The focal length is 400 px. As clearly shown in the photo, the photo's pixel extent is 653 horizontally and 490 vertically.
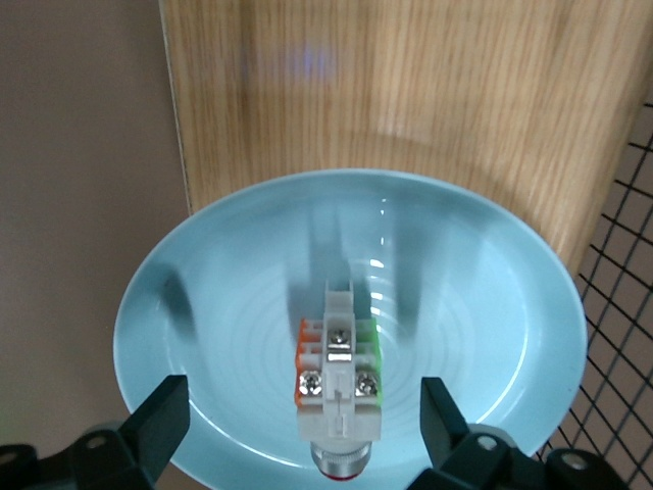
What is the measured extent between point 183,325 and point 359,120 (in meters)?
0.11

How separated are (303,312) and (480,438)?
8.1 centimetres

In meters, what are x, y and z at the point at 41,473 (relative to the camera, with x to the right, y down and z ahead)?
(-0.073, 0.057, 0.100)

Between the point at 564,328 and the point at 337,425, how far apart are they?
9.3cm

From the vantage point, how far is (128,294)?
0.14m

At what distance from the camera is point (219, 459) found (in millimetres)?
196

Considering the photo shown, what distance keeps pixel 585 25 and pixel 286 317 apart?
14.4 cm

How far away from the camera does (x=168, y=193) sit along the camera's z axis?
30.7cm

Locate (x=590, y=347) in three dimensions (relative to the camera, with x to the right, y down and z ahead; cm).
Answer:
(14.3, 5.4, 21.4)

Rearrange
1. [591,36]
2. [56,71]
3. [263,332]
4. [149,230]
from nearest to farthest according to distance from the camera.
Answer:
[591,36], [263,332], [56,71], [149,230]

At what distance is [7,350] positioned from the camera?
0.38 m

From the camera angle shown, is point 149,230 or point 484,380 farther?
point 149,230

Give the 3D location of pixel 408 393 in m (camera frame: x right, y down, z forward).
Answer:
(0.037, 0.068, 0.185)

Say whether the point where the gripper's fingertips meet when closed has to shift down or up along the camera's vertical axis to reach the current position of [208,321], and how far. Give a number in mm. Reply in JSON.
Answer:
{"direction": "up", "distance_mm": 32}

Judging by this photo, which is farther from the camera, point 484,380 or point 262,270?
point 484,380

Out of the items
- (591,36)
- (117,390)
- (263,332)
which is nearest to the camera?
(591,36)

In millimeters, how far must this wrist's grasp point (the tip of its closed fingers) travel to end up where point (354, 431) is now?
28

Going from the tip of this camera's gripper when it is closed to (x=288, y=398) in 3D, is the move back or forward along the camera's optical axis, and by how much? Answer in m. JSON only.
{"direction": "forward", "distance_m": 0.023}

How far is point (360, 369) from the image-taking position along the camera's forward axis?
0.453ft

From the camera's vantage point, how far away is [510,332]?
164mm

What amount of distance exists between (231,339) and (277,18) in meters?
0.12

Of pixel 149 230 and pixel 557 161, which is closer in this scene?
pixel 557 161

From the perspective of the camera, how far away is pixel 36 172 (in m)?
0.30

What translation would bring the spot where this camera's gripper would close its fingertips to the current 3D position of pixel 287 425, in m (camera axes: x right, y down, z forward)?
(-0.011, 0.025, 0.032)

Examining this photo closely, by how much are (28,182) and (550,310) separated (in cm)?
36.2

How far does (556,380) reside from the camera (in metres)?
0.16

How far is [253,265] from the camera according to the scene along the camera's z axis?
0.498 feet
